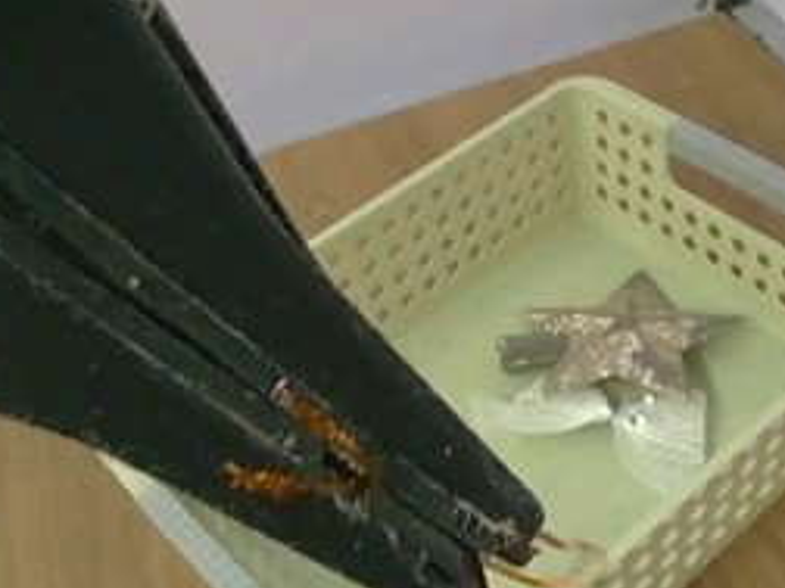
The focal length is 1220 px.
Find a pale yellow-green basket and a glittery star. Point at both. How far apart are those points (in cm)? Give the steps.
Pale yellow-green basket: pixel (559, 197), depth ≈ 63.3 cm
Glittery star: pixel (637, 337), depth ≈ 56.1 cm
Difference in the image plane ≈ 7.7 cm
Depth difference = 63.3 - 56.1 = 7.2 cm
Straight-line distance = √(difference in the image plane² + depth difference²) = √(7.7² + 7.2²) = 10.5 cm
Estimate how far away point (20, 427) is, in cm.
58.3
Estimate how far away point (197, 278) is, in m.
0.089
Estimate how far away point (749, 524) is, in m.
0.504
